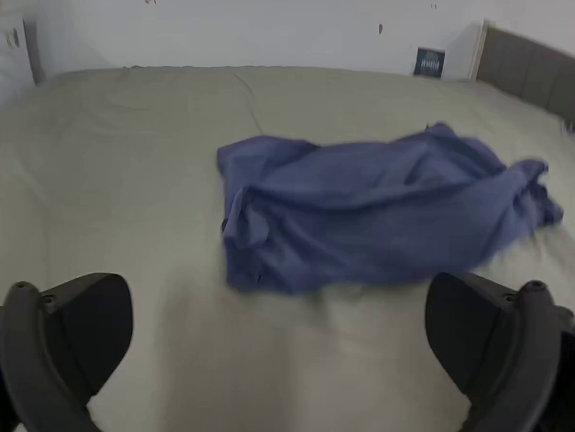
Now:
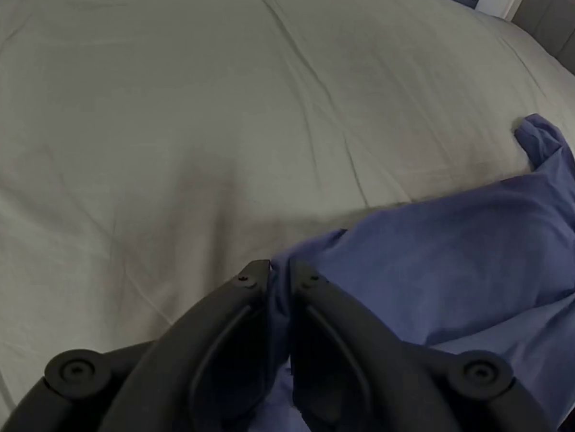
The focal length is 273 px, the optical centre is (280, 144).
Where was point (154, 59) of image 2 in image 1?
[173, 143]
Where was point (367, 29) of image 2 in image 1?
[319, 114]
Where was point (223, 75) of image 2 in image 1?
[216, 151]
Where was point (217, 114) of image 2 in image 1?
[210, 171]
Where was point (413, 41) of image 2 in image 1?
[357, 116]
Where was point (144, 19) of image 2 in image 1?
[165, 119]
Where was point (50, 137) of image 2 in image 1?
[109, 182]
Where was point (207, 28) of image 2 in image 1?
[206, 124]
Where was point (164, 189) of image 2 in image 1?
[179, 205]
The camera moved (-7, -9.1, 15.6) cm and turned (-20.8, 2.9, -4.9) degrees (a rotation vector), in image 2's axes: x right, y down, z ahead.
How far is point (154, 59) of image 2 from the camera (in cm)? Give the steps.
Same point in image 1: (173, 143)
Lens distortion: too large to triangulate
Depth ~ 28.5 cm
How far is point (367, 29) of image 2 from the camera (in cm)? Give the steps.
Same point in image 1: (319, 114)
Lens distortion: too large to triangulate
Depth ~ 42.0 cm
